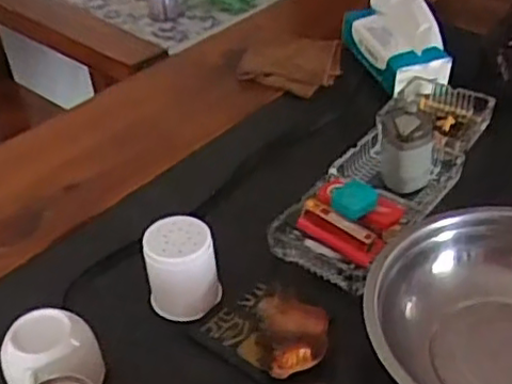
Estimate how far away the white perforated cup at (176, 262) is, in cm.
65.6
